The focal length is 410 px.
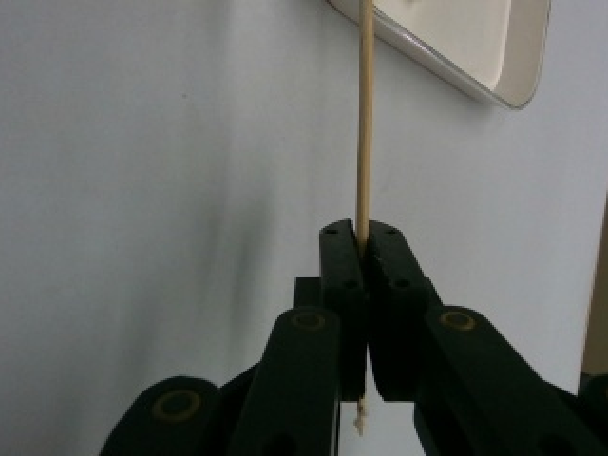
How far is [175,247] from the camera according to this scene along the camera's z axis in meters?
0.108

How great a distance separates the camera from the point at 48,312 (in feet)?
0.298

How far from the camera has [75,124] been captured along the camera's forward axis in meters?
0.091

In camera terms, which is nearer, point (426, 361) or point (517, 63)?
point (426, 361)

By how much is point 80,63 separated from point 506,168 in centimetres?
21.2

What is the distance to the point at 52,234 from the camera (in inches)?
3.55

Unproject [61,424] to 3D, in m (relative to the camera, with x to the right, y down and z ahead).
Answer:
(-0.054, 0.044, 0.094)

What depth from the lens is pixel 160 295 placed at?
0.106m

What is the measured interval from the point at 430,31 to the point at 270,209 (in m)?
0.105

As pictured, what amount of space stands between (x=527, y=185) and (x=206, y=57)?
21.6 centimetres

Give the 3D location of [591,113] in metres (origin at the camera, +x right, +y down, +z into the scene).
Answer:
(0.229, -0.092, 0.317)

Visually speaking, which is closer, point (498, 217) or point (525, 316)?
point (498, 217)

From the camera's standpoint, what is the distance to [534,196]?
25.7 cm

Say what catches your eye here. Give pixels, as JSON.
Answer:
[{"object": "thin wooden skewer", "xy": [361, 105]}]

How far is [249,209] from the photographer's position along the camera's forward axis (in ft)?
0.400

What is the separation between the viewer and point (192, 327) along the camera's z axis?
0.113 metres

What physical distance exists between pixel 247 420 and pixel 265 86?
0.096 meters
